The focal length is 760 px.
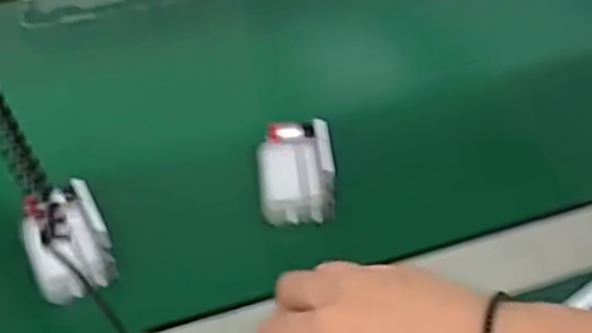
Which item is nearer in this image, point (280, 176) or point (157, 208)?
point (280, 176)

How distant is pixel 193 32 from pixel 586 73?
349 millimetres

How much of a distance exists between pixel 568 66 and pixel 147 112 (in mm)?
374

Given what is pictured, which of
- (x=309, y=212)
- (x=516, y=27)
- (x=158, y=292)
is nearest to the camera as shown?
(x=309, y=212)

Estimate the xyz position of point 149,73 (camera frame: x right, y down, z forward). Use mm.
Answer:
(-128, -82, 666)

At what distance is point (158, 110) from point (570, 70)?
1.198 feet

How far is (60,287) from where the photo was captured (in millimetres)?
426

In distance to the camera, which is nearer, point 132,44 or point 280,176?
point 280,176

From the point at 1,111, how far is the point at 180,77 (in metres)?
0.462

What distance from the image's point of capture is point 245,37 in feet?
2.236

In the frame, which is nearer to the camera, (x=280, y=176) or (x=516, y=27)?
(x=280, y=176)

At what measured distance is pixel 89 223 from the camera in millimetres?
451

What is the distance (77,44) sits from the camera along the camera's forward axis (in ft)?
2.153

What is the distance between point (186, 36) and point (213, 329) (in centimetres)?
34.4

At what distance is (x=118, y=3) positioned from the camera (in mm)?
669

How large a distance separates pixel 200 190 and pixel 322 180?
214mm

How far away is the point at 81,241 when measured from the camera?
0.439 metres

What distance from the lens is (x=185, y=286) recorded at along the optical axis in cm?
64.4

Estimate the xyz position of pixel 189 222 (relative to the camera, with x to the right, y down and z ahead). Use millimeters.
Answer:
(-92, 48, 654)

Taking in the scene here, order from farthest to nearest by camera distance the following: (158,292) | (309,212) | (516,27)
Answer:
(516,27) > (158,292) > (309,212)

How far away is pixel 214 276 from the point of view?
650 mm

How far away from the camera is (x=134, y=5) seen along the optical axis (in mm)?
672

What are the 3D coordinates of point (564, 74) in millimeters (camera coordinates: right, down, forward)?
(239, -82, 676)
